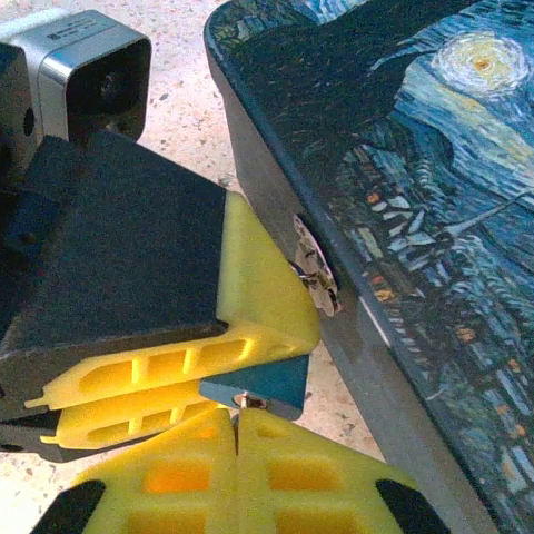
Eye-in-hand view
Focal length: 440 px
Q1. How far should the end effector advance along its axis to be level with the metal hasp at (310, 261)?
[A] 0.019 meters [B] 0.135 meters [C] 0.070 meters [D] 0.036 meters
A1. D

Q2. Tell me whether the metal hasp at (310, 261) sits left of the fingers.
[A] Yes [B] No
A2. B

